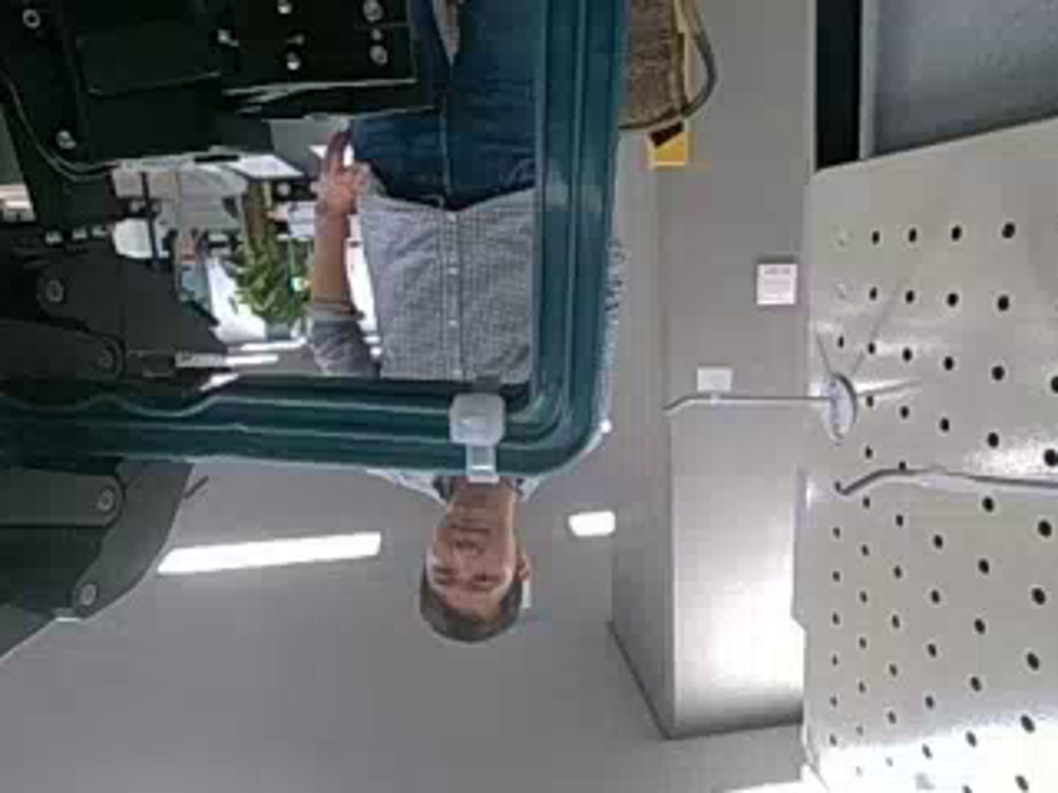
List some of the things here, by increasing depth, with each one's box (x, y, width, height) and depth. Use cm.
metal pegboard hook: [665, 373, 195, 70], 41.1 cm
brown bag: [622, 0, 66, 129], 178.9 cm
green potted plant: [235, 231, 79, 106], 742.6 cm

